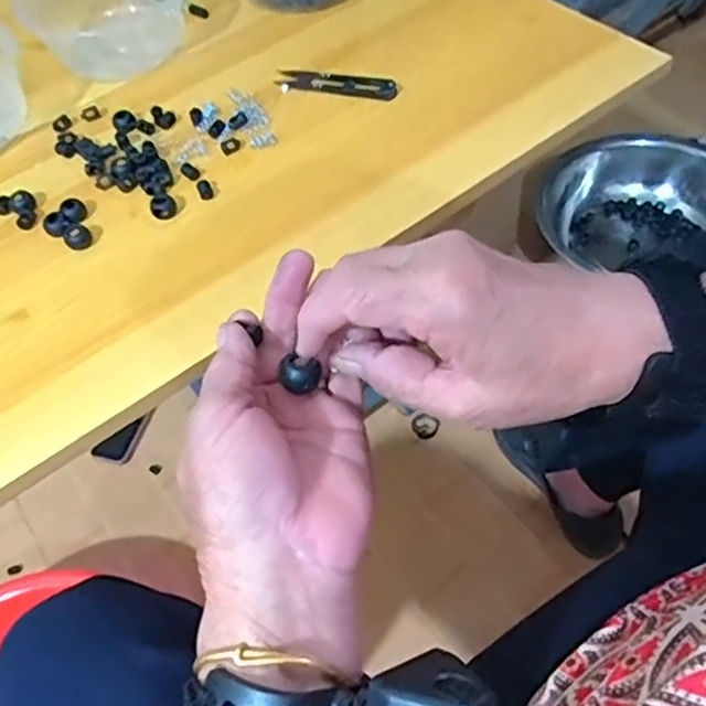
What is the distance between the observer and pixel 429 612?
766mm

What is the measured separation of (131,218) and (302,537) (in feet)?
1.039

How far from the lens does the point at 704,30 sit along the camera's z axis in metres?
1.113

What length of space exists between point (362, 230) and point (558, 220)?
26.23 inches

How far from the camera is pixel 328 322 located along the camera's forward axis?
0.238 meters

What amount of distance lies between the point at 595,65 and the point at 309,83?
217 mm

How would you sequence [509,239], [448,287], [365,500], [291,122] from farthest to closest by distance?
[509,239] > [291,122] > [365,500] > [448,287]

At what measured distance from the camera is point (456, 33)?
521 millimetres

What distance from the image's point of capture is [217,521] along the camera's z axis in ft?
0.727

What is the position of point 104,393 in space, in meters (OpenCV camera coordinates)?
(-0.149, 0.024, 0.404)

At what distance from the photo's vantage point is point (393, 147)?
49.2cm

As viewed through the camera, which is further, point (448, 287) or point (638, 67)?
point (638, 67)

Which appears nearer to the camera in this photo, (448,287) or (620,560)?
(448,287)

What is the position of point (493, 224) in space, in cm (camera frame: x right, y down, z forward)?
(22.1, -20.2, 105.8)

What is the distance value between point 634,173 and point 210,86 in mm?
679

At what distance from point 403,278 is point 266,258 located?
0.233 metres

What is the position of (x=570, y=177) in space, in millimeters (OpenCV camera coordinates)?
(323, -261, 999)

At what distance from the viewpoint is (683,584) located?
9.90 inches

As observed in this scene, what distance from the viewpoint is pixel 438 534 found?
80.1 centimetres

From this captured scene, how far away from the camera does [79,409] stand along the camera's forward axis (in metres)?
0.397

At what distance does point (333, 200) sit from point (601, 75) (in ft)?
0.730

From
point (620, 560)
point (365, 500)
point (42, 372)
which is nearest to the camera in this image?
point (365, 500)
